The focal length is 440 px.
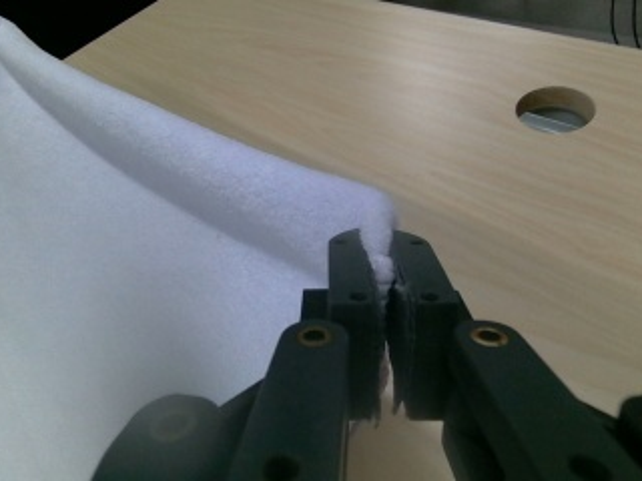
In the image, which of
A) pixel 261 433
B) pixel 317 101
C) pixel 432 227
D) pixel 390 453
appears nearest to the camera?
pixel 261 433

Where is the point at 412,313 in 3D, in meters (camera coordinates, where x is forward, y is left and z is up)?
(0.078, -0.017, -0.013)

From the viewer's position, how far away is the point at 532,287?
0.221m

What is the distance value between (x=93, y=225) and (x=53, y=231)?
0.090 ft

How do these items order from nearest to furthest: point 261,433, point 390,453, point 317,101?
point 261,433 < point 390,453 < point 317,101

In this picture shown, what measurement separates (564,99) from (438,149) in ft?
0.319

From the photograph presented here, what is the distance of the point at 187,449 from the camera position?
0.169 ft

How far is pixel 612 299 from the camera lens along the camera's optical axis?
8.12 inches

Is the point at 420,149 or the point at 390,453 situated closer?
the point at 390,453

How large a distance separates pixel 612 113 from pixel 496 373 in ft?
0.955

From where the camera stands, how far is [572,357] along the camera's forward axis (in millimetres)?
196

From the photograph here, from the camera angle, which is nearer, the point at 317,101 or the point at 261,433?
the point at 261,433

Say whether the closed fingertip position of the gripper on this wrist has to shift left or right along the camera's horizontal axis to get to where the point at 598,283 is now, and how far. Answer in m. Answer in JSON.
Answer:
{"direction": "right", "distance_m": 0.127}

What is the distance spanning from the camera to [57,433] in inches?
8.24

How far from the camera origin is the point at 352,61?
39.0cm

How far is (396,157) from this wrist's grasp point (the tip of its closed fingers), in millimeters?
205

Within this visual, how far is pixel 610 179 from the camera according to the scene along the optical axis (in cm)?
24.6

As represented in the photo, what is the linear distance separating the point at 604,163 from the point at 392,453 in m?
0.208

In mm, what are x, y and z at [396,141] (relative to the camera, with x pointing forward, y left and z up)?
(312, -54, 71)

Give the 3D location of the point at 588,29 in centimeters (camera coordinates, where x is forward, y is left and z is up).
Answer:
(135.2, -85.7, 67.7)

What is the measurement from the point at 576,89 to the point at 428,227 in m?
0.155

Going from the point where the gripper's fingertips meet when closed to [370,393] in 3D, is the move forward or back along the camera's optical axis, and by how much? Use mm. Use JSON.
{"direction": "back", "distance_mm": 35}

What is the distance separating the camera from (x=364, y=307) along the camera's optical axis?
7.6 centimetres

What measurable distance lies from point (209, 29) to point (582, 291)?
47.6cm

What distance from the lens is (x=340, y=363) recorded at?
0.063 m

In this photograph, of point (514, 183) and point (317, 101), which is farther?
point (317, 101)

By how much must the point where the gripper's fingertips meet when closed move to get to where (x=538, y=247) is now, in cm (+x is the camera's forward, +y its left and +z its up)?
(12.1, -10.6, 0.3)
